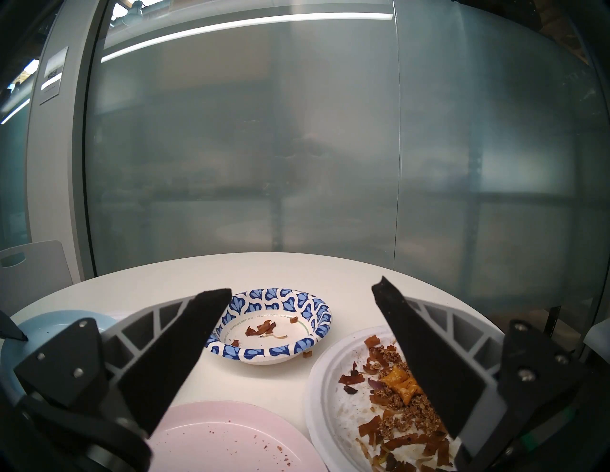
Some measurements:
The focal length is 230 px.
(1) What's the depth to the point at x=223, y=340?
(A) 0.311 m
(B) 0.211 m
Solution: (A)
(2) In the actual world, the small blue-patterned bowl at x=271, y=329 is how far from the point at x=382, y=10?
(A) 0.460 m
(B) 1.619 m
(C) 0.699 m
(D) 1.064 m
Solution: (D)
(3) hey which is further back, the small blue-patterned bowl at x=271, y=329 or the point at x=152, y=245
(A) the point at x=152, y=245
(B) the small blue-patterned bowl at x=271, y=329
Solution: (A)
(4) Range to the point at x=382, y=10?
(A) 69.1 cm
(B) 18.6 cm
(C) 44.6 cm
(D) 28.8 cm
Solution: (A)
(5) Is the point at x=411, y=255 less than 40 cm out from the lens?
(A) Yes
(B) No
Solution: (B)
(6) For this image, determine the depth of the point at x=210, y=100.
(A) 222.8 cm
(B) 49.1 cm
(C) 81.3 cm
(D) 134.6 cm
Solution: (C)
